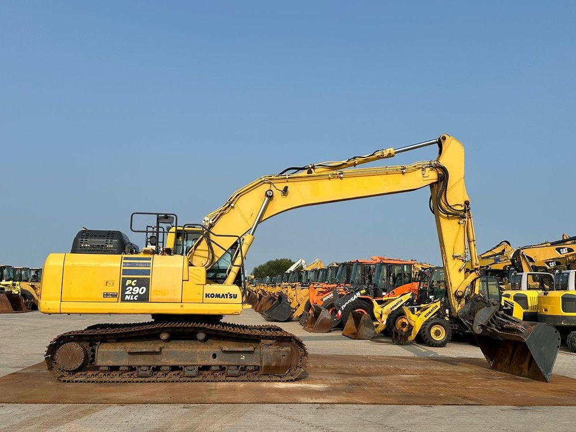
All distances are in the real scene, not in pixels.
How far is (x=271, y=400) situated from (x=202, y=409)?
3.78ft

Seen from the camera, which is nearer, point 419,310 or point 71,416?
point 71,416

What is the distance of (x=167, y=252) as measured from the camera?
10.7 m

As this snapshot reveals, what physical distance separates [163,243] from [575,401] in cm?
784

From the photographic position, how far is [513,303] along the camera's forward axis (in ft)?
52.7

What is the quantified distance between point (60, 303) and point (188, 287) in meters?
2.24

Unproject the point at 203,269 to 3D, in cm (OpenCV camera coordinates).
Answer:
(-158, 100, 1016)

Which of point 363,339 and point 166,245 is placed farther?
point 363,339

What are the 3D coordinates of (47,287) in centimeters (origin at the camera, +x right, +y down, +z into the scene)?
(-423, 125, 953)

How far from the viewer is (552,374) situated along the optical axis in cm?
1170

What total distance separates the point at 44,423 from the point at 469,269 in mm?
11484

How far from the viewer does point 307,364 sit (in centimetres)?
1204

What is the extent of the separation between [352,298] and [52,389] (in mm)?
12303

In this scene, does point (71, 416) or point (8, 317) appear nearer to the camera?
point (71, 416)

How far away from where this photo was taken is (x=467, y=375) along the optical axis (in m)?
11.2

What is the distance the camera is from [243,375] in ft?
33.0

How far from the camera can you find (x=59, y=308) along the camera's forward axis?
9.52 metres

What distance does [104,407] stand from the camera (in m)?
7.91

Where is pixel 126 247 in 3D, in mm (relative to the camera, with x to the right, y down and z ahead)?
(-3154, 606, 10583)

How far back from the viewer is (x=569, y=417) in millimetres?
7924

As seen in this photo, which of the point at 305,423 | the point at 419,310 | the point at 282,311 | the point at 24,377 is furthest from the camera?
the point at 282,311

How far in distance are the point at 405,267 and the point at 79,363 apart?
14.9 metres

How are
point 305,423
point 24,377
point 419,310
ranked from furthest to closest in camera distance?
1. point 419,310
2. point 24,377
3. point 305,423
